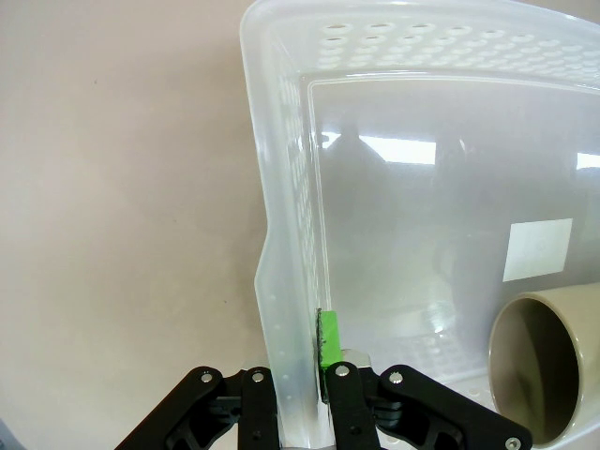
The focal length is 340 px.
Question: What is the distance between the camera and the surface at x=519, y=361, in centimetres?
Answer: Around 16.8 cm.

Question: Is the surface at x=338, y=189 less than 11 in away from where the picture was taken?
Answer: Yes.

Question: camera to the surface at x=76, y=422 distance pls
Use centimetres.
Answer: Around 24.9 cm.

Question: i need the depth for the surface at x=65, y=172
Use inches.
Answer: Around 6.6 in.

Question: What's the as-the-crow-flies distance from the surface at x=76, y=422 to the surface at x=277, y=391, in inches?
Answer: Around 11.8 in.

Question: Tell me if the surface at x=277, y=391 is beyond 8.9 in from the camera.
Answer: No.

